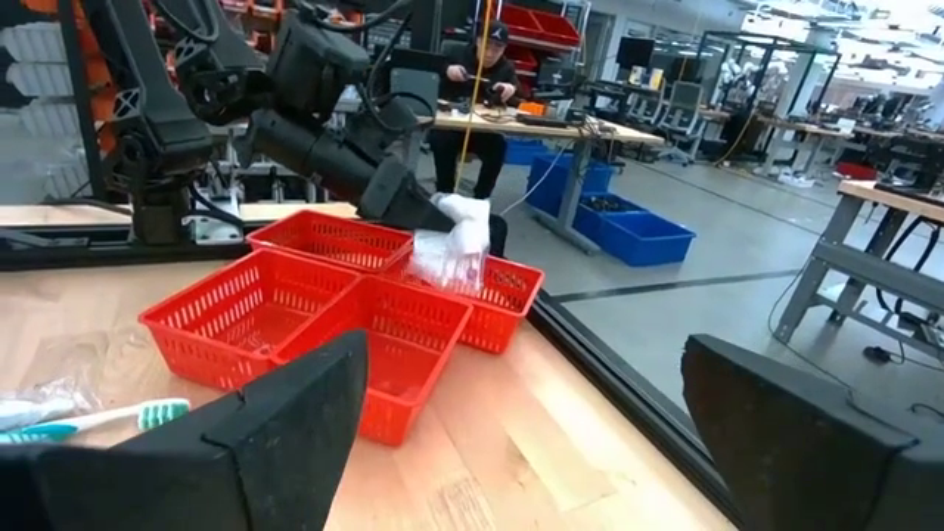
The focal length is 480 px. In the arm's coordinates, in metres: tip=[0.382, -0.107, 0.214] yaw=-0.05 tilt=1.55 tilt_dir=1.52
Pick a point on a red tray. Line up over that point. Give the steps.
Red tray: pixel (224, 325)
Spot straight below the gripper: below the picture
Gap right in the picture ≈ -0.218 m
Gap up in the picture ≈ 0.289 m
Picture right, in the arm's axes = (cos(yaw), sin(yaw)) = (cos(-0.05), sin(-0.05)) = (0.999, -0.050)
Picture up, in the arm's axes = (-sin(yaw), cos(yaw)) = (0.050, 0.999)
Move = gap right * picture right + gap up * picture up = -0.218 * (0.999, -0.050) + 0.289 * (0.050, 0.999) = (-0.203, 0.300) m
New position = tip + move = (0.382, -0.107) + (-0.203, 0.300) = (0.179, 0.193) m
Distance to move = sqrt((-0.203)^2 + 0.300^2) = 0.362 m
Lined up before the move (within 0.02 m)? 0.362 >= 0.02, so no
